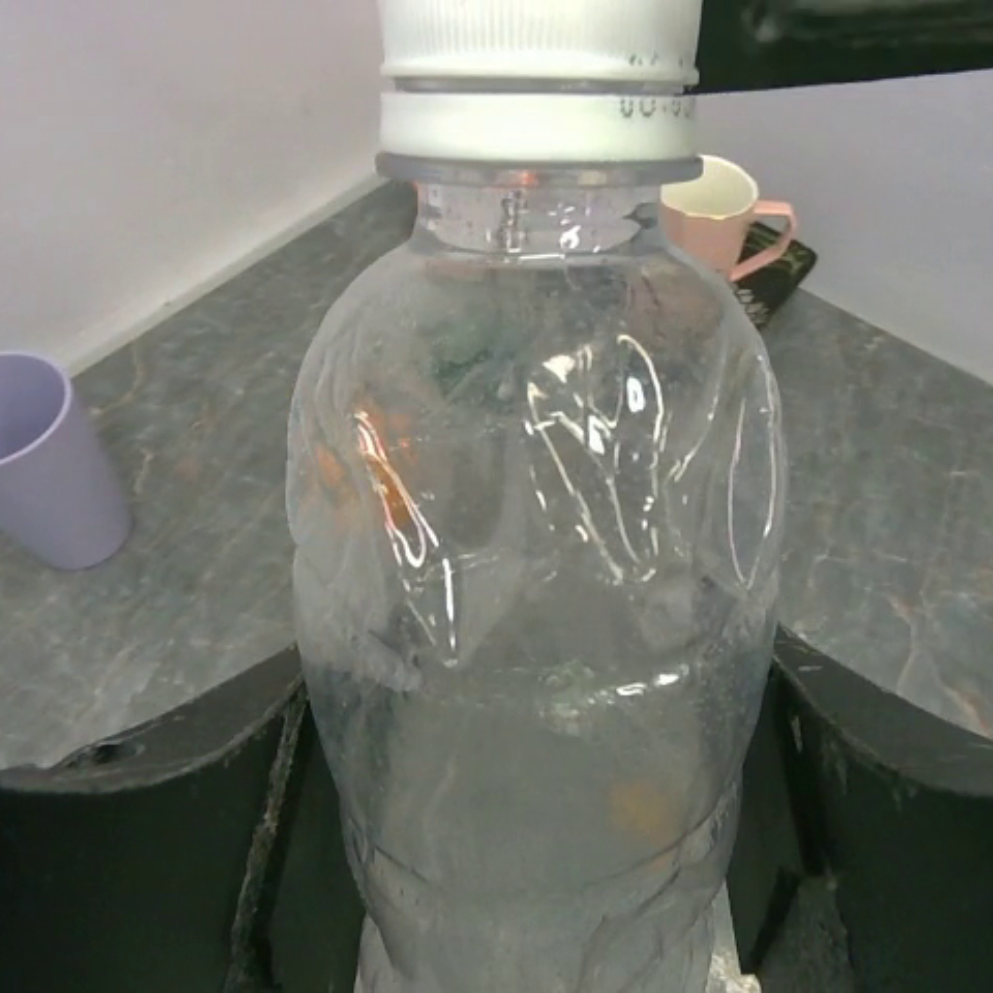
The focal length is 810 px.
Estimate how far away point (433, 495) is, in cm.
7.1
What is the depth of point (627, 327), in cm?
7.3
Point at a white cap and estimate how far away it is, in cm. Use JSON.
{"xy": [613, 42], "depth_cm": 6.5}
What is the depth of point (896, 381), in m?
0.665
